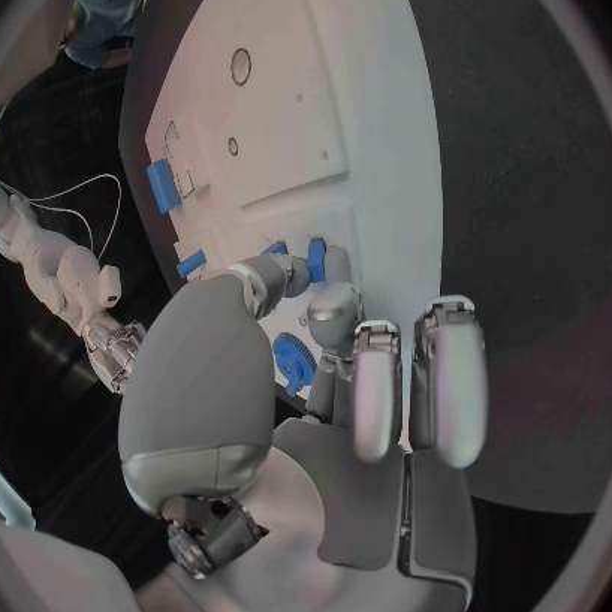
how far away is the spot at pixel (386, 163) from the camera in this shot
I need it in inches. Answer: 3.6 in, roughly.
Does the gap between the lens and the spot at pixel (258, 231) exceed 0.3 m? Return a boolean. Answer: false
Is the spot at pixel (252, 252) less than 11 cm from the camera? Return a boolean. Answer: false
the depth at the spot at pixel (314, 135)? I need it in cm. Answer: About 10.1 cm from the camera.
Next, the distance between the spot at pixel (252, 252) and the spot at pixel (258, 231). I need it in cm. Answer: Somewhere around 2.5 cm.
